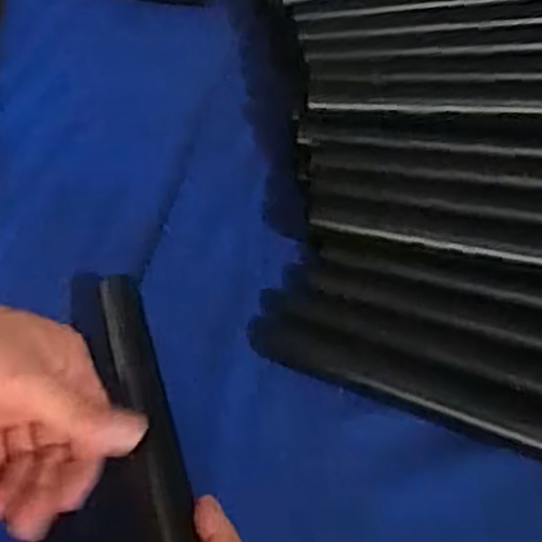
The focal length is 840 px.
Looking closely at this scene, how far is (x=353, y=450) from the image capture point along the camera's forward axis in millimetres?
479

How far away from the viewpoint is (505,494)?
46.6 cm

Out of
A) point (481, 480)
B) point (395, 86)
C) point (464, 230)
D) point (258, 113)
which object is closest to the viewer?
point (481, 480)

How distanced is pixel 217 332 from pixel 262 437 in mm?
69

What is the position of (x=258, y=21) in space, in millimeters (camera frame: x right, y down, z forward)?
(-11, -214, 713)

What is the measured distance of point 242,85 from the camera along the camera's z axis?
671mm

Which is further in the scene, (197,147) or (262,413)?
(197,147)

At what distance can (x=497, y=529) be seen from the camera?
456 millimetres

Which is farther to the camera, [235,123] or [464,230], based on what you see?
[235,123]

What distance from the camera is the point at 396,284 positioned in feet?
1.729

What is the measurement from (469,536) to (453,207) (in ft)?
0.650

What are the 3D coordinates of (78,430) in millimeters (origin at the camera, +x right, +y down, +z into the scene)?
(-89, 74, 386)

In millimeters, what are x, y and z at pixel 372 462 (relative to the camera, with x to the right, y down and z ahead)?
(53, 103, 475)

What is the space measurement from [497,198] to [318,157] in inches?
4.53

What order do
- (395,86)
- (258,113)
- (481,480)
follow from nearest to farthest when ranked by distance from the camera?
(481,480), (395,86), (258,113)

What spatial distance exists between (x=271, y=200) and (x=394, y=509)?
0.220 meters

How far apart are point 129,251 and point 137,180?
78 millimetres

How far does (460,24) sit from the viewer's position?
63.0 centimetres

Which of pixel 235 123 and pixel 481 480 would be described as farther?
pixel 235 123

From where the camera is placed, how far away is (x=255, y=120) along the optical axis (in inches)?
25.37

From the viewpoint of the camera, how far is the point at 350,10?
2.101 feet

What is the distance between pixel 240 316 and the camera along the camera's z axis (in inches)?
20.47

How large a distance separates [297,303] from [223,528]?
0.196 m
